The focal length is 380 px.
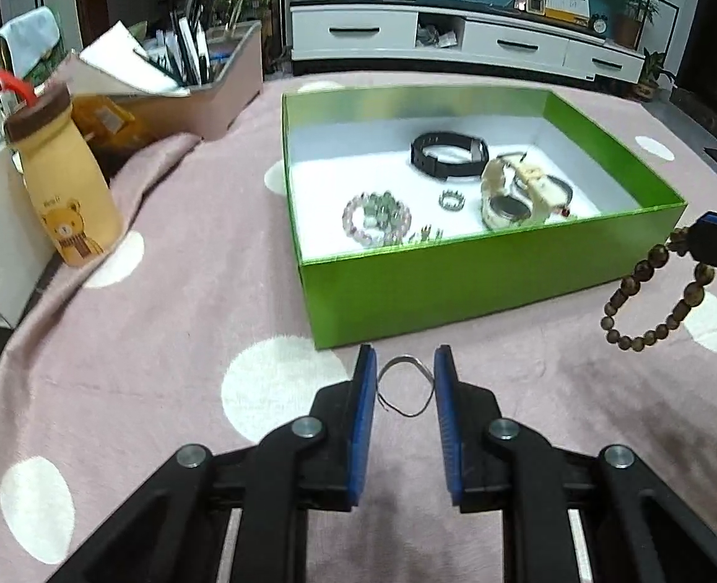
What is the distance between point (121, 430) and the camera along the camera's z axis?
0.18 metres

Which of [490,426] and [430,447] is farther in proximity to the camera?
[430,447]

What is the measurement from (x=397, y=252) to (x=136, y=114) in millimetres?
345

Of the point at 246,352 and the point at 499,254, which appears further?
the point at 246,352

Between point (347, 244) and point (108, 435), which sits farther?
point (347, 244)

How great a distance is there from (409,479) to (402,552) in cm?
3.8

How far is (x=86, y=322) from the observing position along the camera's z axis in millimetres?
226

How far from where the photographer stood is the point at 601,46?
4.757ft

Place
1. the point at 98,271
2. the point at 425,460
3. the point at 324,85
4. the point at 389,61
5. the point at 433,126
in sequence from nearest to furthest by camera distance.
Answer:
1. the point at 425,460
2. the point at 98,271
3. the point at 433,126
4. the point at 324,85
5. the point at 389,61

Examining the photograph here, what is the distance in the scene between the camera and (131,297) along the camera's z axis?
243 millimetres

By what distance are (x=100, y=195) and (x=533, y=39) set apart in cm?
202.3

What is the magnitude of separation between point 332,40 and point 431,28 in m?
0.50

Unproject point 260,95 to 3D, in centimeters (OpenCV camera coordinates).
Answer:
(-14.1, -26.3, 46.1)

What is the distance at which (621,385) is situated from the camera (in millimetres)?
192

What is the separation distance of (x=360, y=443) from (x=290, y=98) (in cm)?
29.3

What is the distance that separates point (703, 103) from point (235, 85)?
305.3 cm

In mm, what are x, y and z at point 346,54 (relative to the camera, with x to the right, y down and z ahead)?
(-86, -1122, 1565)

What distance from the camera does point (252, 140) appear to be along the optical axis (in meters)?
0.38

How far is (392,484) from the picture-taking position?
6.66 inches

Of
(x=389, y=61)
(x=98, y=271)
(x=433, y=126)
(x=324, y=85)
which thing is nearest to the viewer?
(x=98, y=271)

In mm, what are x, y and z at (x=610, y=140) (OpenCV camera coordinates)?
(218, -130, 259)

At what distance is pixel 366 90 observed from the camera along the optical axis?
29.6cm

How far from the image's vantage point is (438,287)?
0.20 meters
